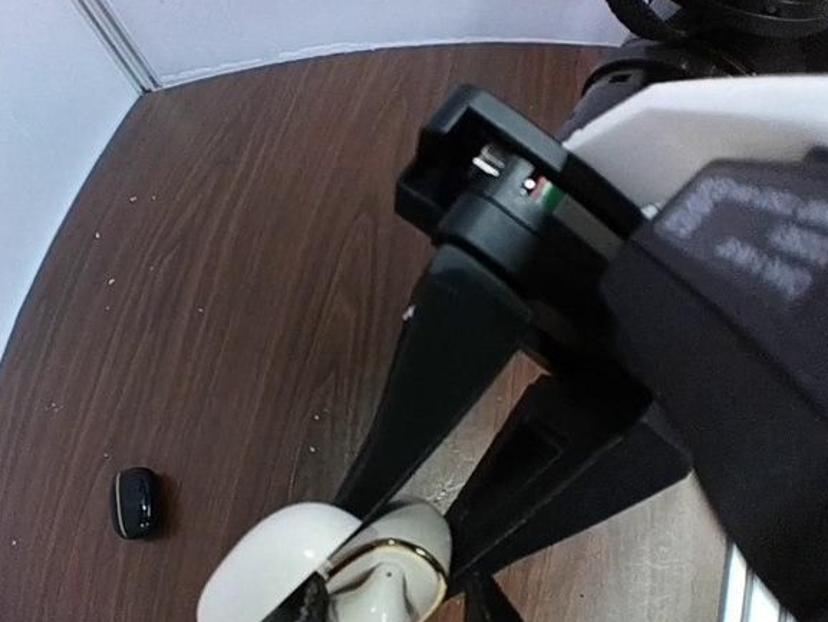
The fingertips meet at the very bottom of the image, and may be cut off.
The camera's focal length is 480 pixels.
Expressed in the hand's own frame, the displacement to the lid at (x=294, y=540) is 19 mm left, 17 mm up and 1 mm back.
